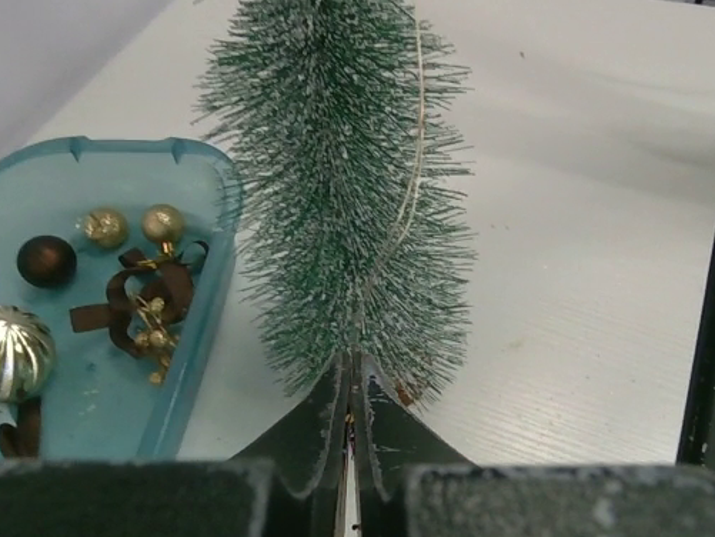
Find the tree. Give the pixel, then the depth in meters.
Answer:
(340,167), 0.248 meters

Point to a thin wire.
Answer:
(421, 102)

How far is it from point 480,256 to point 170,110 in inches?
15.61

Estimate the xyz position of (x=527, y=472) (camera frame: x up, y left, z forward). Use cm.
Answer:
(-1.3, -1.0, 3.4)

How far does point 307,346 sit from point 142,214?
272mm

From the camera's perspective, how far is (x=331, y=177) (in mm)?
252

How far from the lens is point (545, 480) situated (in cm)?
3.3

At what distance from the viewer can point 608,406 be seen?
39.5cm

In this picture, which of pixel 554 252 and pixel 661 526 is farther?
pixel 554 252

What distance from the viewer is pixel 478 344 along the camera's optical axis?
0.434 metres

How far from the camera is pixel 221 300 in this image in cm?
43.9

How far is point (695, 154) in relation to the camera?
1.720 feet

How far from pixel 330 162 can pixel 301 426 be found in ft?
0.561

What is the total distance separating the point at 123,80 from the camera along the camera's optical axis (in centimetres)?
68.8

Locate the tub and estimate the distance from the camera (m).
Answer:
[203, 159], 0.476 m

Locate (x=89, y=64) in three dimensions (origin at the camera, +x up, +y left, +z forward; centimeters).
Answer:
(25.3, 33.5, 70.5)

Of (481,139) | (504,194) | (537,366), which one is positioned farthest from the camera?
(481,139)

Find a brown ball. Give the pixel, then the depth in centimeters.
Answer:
(46, 260), 48.2 centimeters

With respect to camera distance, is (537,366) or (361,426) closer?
(361,426)

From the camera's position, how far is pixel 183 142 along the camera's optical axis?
48.4cm

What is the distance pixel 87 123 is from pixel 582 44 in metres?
0.571
